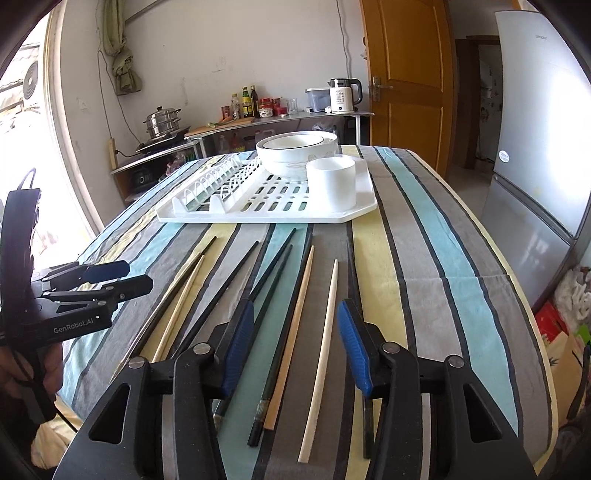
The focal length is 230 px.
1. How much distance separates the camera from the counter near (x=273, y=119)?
1.243 m, roughly.
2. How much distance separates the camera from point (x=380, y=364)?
0.071 m, roughly.
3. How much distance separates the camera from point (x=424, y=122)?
1.330 m, roughly.
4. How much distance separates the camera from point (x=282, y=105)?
1.507 m, roughly.
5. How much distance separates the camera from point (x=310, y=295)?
0.213 m, roughly.
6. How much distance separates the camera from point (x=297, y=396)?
0.139 m, roughly.
